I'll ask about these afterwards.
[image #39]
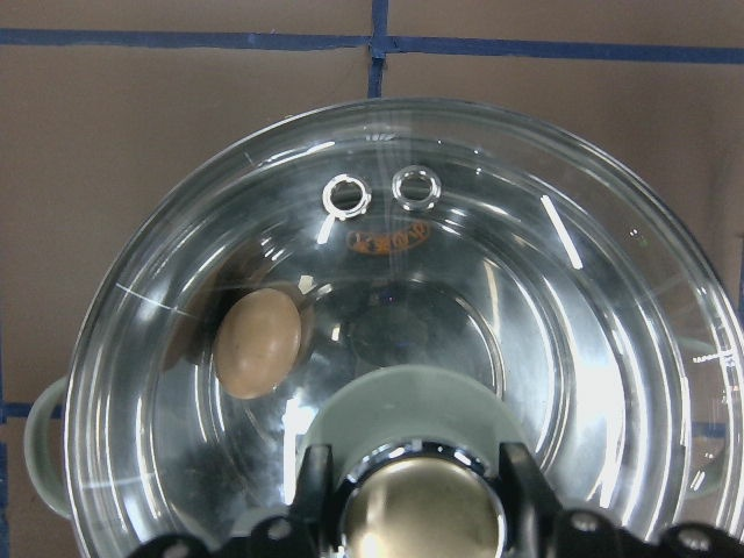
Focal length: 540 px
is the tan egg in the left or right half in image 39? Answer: left
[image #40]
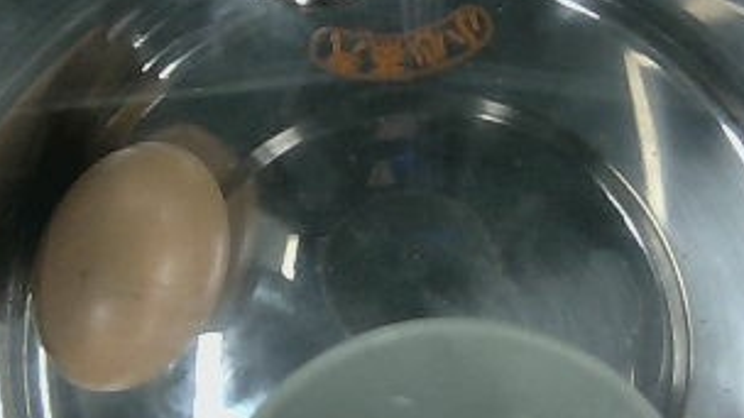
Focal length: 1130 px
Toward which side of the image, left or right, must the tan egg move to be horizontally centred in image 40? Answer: right
